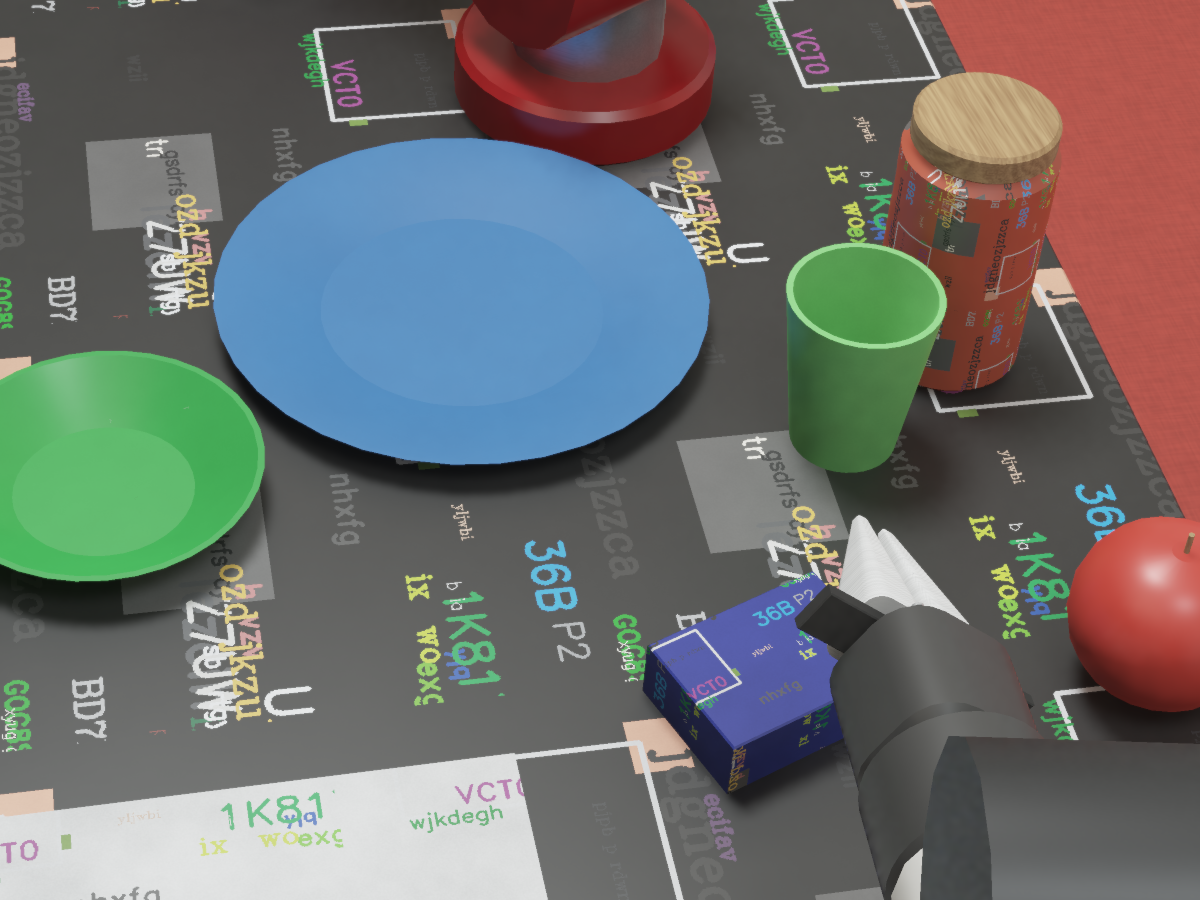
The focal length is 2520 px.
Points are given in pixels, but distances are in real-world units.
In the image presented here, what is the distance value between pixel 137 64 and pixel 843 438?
0.464 meters

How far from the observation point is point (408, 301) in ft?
4.027

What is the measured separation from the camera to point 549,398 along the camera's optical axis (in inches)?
46.45

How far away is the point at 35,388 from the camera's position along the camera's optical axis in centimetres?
115.0

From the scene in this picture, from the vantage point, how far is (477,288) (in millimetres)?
1237

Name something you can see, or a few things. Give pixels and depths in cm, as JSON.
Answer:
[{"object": "plate", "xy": [120, 464], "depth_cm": 113.7}]

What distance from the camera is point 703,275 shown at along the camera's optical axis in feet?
4.052

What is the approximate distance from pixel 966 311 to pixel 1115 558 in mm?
171

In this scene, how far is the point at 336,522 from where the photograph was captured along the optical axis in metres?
1.125

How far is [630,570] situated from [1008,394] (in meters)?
0.221

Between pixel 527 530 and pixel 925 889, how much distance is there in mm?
600

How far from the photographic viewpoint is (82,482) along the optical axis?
112.8 centimetres

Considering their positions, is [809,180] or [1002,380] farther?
[809,180]

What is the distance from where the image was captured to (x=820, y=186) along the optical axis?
1.316 m

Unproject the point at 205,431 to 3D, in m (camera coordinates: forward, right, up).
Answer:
(1.145, -0.179, 0.008)

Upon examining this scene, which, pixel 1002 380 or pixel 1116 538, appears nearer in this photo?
pixel 1116 538

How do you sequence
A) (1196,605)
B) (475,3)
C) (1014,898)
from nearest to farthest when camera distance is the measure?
(1014,898)
(1196,605)
(475,3)

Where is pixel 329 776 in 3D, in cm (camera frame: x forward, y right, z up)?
(102.3, -11.0, -13.3)
